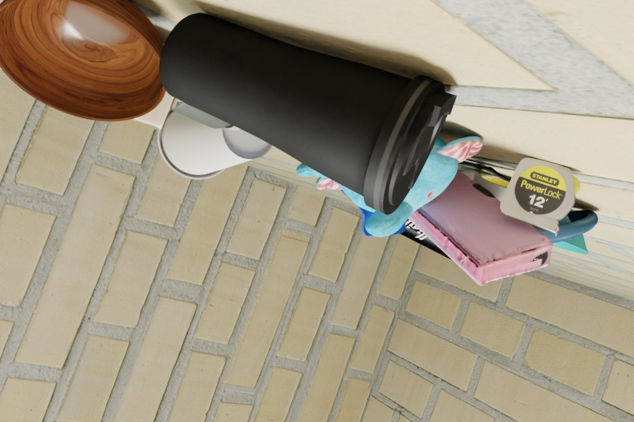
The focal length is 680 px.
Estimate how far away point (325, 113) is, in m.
0.472
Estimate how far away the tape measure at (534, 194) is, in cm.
65.3
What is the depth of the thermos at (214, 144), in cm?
103.1
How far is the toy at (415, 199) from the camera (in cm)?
64.9
